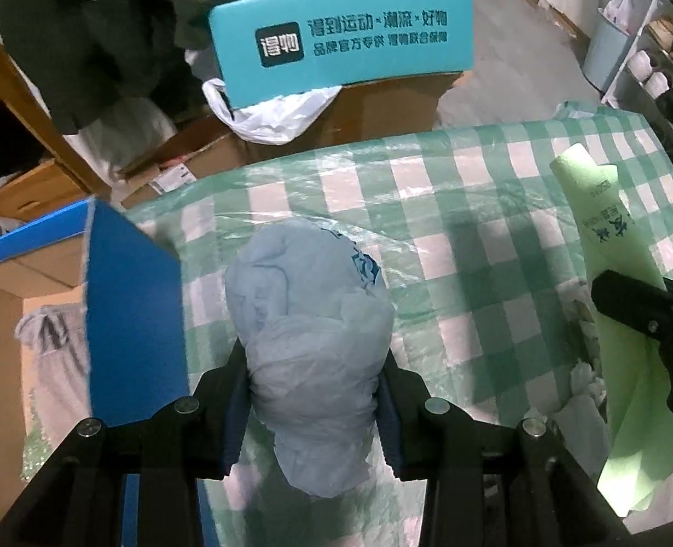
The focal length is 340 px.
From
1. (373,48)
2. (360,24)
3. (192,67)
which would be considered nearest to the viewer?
(360,24)

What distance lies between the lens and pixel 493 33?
2.991 ft

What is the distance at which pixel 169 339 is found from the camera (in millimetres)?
205

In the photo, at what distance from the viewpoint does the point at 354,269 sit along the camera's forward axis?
10.0 cm

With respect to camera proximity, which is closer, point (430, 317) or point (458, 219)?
point (430, 317)

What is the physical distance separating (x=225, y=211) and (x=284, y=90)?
0.210 meters

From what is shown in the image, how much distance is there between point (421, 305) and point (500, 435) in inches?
6.94

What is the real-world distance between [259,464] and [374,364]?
6.13 inches

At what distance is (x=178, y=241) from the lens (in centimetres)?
25.1

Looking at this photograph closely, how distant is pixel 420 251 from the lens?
0.257 metres

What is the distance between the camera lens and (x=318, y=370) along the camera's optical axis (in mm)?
88

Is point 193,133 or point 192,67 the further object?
point 193,133

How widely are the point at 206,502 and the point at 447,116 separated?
0.894 meters

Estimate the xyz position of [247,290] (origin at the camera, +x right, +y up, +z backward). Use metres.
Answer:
(-0.025, -0.005, -0.091)

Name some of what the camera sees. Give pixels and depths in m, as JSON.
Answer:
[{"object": "crumpled pale blue plastic bag", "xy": [311, 329], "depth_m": 0.088}, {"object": "teal printed panel", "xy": [343, 33], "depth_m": 0.322}, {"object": "green checked table", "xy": [475, 236], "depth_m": 0.262}, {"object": "white bag", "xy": [272, 116], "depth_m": 0.376}]

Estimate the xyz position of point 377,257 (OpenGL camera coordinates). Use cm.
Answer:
(3.1, 1.2, -25.4)

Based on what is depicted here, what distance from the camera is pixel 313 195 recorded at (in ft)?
0.862

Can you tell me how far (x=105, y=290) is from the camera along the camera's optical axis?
14.0 centimetres
